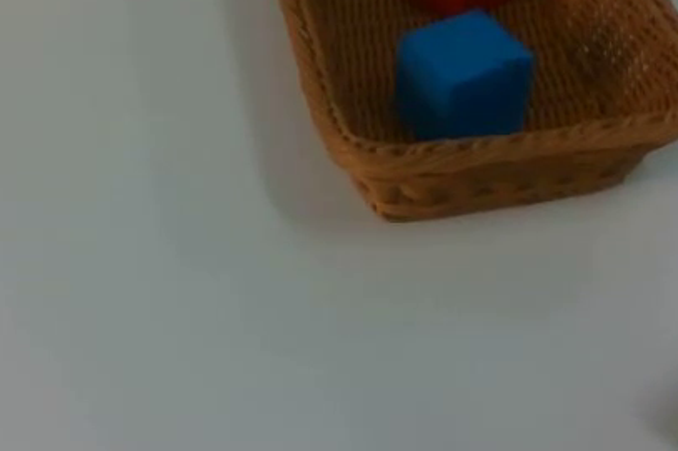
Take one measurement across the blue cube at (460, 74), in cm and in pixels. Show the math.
Physical size ≈ 6.8 cm
Opposite edges: (397, 74), (532, 74)
Apparent size = 532 - 397 = 135 px
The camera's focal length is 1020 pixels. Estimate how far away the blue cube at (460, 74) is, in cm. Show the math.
Distance = focal length × physical size / apparent size = 1020 × 6.8 / 135 = 51.4 cm
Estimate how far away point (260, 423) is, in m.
0.456
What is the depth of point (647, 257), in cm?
50.9
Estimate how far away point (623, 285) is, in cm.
49.8
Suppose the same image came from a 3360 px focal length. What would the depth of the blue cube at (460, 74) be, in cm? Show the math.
Distance = focal length × physical size / apparent size = 3360 × 6.8 / 135 = 169.2 cm
